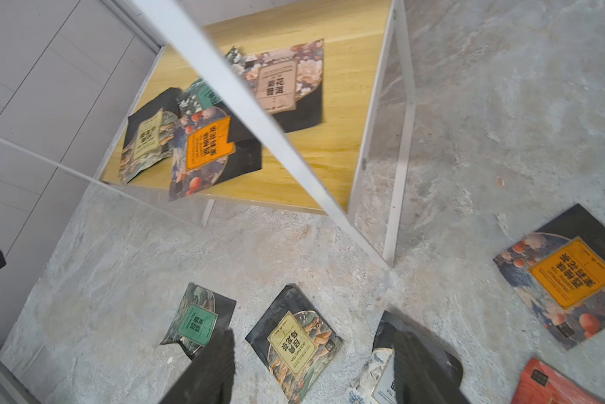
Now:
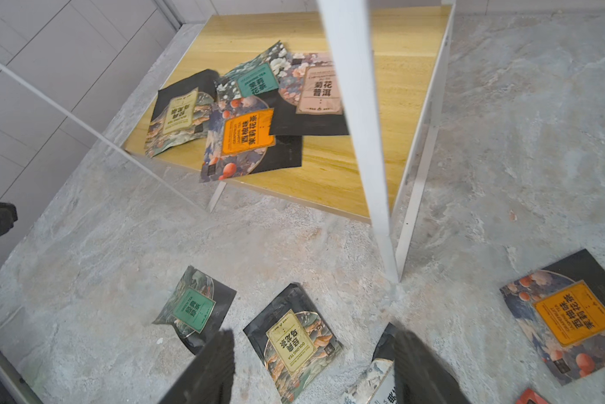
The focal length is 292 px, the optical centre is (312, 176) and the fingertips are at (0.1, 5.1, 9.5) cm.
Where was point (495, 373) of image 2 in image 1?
[497, 346]
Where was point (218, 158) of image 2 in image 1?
[184, 174]
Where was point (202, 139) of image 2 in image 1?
[169, 157]
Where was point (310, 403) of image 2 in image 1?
[316, 402]
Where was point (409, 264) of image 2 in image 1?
[400, 248]
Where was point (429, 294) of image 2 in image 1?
[423, 275]
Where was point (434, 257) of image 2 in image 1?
[424, 237]
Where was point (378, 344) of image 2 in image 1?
[377, 334]
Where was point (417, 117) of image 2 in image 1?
[368, 99]
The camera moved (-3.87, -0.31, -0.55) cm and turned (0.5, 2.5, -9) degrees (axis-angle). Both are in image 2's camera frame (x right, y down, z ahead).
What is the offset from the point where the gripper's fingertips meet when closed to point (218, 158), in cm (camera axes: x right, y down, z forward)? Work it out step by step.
Same point in image 1: (184, 174)
Lens distortion: small
With the camera's turn undone = (184, 174) rotated by (-0.5, -2.5, 9) degrees = (170, 155)
Disparity in x = 170 - 218 = -48 px
Pixels from centre = 170 - 312 = -142 px
Depth = (focal length * move right - pixels from centre * move ahead) / disparity = (292 * (-3.87) - (-142) * (-0.55)) / (-48) = (-1130.04 - 78.1) / (-48) = -1208.14 / (-48) = 25.2 cm
Right of the camera = (x - centre x) * depth / focal length = (218 - 312) * 25.2 / 292 = -8.1 cm
Down from the camera = (y - centre y) * depth / focal length = (158 - 176) * 25.2 / 292 = -1.6 cm
Offset = (right, down, depth) - fingertips = (-8.1, -1.6, 25.2) - (0.1, 5.1, 9.5) = (-8.2, -6.7, 15.7) cm
Would the fingertips close on that exact spot? no
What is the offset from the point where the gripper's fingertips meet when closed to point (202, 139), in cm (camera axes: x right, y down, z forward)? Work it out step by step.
Same point in image 1: (169, 157)
Lens distortion: small
With the camera's turn undone = (169, 157) rotated by (-0.5, -2.5, 9) degrees = (158, 136)
Disparity in x = 158 - 202 = -44 px
Pixels from centre = 158 - 312 = -154 px
Depth = (focal length * move right - pixels from centre * move ahead) / disparity = (292 * (-3.87) - (-154) * (-0.55)) / (-44) = (-1130.04 - 84.7) / (-44) = -1214.74 / (-44) = 27.6 cm
Right of the camera: about -10.4 cm
Down from the camera: about -3.3 cm
Offset = (right, down, depth) - fingertips = (-10.4, -3.3, 27.6) - (0.1, 5.1, 9.5) = (-10.5, -8.4, 18.1) cm
Would the fingertips close on that exact spot? no
